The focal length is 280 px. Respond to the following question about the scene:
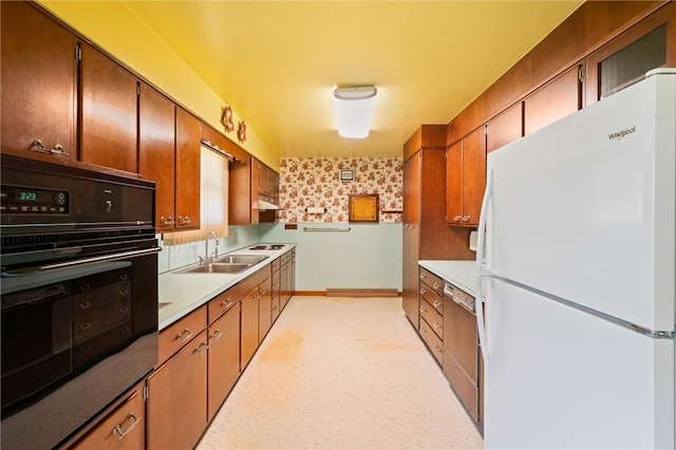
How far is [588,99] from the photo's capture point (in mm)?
1409

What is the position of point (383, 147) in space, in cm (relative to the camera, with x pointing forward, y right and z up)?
(437, 72, 122)

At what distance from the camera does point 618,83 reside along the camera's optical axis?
49.8 inches

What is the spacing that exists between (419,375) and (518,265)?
6.14ft

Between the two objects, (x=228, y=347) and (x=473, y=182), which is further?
(x=473, y=182)

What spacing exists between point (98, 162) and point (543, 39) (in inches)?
98.4

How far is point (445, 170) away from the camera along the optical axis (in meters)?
3.26

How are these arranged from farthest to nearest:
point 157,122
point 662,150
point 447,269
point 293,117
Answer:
point 293,117
point 447,269
point 157,122
point 662,150

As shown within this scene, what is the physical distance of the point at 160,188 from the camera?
168 cm

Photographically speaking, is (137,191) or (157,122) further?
(157,122)

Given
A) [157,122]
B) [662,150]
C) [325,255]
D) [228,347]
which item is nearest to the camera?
[662,150]

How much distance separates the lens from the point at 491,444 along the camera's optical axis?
4.16 feet

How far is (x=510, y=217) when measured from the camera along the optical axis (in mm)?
1118

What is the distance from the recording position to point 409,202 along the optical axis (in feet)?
12.7

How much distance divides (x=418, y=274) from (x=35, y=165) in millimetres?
3214

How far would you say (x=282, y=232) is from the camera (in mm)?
5188

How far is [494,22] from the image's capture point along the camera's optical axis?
5.04 feet

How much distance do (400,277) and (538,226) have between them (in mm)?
4289

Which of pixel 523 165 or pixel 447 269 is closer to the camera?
pixel 523 165

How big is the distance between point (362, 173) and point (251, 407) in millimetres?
4054

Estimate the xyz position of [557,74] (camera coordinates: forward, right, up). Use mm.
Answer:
(1601, 1258, 864)

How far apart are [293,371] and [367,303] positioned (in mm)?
2286

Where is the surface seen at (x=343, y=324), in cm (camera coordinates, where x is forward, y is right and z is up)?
(371, 8, -133)
